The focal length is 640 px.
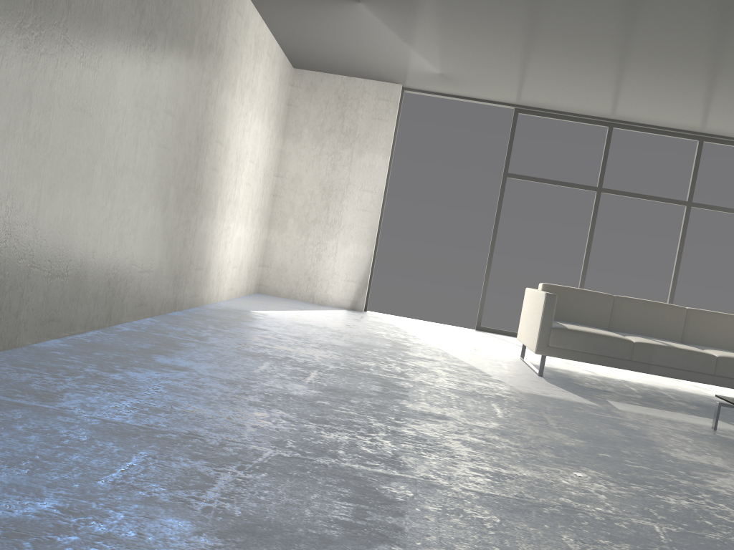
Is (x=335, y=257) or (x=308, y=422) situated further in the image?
(x=335, y=257)

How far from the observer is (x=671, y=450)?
9.62 feet

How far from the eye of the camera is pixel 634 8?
4101 millimetres

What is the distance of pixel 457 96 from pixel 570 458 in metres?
5.17

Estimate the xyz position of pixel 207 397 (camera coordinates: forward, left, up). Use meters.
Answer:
(2.51, 0.63, -0.48)

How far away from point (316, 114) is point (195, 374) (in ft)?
15.2

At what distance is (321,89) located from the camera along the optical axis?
6.92 m

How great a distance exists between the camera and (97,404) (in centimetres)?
219

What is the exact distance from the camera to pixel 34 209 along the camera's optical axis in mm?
2726

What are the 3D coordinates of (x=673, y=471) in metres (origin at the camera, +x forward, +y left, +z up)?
(2.58, -1.24, -0.80)

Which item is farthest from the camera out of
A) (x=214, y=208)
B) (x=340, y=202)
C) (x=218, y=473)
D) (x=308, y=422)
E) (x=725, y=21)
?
(x=340, y=202)

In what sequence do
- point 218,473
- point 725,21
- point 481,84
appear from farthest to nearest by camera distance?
point 481,84
point 725,21
point 218,473

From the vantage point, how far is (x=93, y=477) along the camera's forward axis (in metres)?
1.60

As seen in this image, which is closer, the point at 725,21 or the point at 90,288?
the point at 90,288

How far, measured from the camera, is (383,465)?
206 centimetres

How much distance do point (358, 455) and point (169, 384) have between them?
0.94 m

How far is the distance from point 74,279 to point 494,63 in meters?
4.06

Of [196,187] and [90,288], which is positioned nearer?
[90,288]

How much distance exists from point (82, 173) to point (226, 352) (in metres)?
1.16

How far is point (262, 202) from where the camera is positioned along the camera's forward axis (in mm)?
6603

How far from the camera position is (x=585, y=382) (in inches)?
181

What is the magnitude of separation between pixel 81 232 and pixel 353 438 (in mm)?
1797

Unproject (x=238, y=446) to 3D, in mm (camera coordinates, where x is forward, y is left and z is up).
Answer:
(2004, 406, -541)
